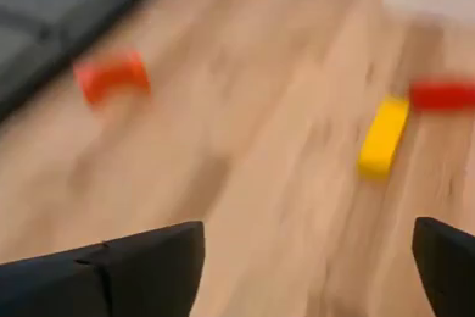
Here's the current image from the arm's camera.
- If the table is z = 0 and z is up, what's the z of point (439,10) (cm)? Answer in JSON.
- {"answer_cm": 1.7}
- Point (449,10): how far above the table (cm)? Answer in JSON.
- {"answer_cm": 1.9}
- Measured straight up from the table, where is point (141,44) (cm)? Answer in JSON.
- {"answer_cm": 0.0}
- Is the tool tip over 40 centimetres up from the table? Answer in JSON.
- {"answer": false}
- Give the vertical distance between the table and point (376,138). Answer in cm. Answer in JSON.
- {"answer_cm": 1.7}
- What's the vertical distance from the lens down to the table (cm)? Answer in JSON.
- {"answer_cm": 26.6}
